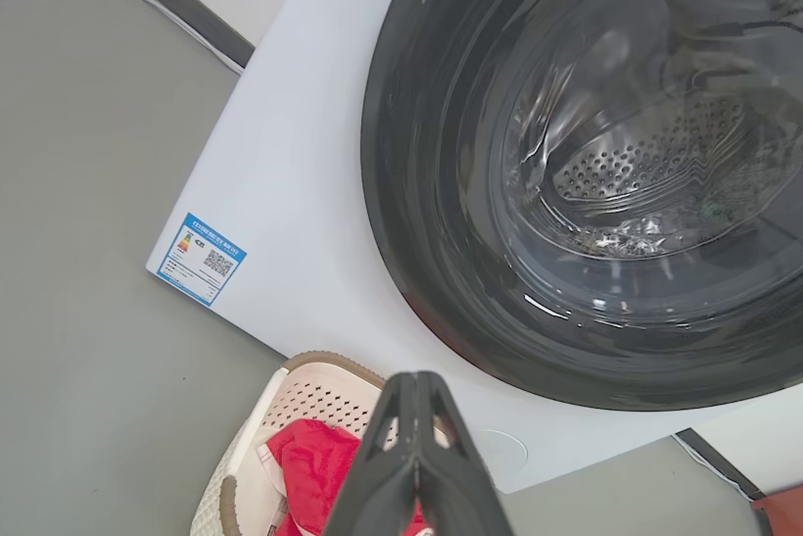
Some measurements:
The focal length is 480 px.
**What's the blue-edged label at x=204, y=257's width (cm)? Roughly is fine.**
7 centimeters

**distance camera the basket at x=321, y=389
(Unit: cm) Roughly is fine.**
53 centimeters

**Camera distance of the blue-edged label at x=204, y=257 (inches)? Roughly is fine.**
21 inches

